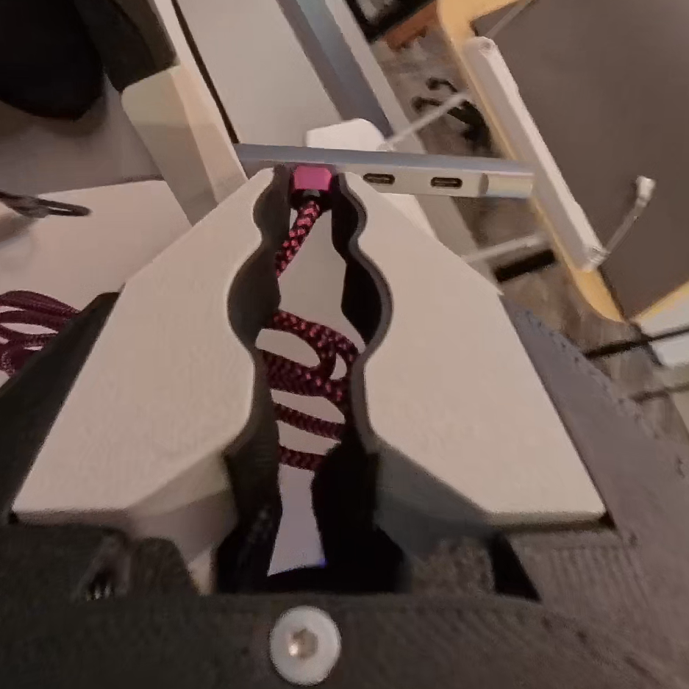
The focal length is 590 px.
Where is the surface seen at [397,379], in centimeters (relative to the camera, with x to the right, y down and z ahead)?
(0.7, 0.3, 8.2)

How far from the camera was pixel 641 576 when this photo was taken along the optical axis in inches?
2.57

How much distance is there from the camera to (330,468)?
395mm

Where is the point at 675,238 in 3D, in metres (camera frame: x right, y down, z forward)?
(0.286, -0.099, 0.520)

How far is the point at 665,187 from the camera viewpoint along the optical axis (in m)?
0.516

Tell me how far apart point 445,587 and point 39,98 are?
4.65 inches

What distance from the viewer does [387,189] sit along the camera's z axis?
0.156 m

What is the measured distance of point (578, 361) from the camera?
8.7 cm

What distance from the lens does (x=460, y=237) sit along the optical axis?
29.91 inches

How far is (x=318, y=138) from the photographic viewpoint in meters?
0.544

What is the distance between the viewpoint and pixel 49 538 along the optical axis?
0.211 feet

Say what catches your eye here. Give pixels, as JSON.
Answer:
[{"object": "braided pink-and-black usb-c cable", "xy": [305, 362]}]
